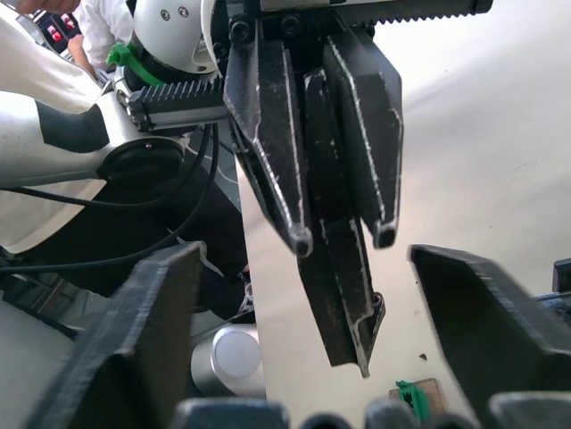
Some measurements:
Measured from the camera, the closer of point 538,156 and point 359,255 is point 359,255.
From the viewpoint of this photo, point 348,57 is nine centimetres away.
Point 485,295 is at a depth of seven centimetres.
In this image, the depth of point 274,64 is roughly nine centimetres.
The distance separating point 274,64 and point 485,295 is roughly seven centimetres.
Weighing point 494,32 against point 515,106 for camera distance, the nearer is point 515,106.
